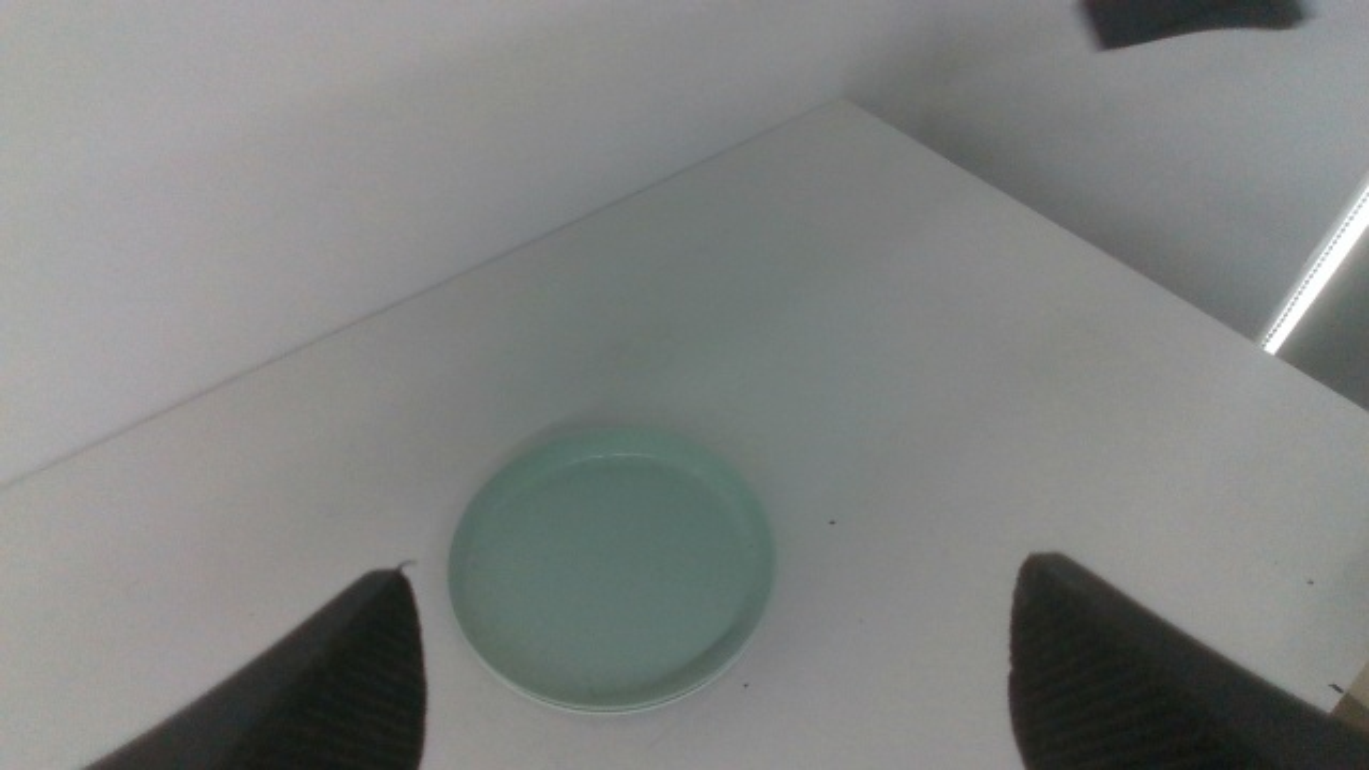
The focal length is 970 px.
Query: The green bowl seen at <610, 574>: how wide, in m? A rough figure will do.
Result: About 0.19m.
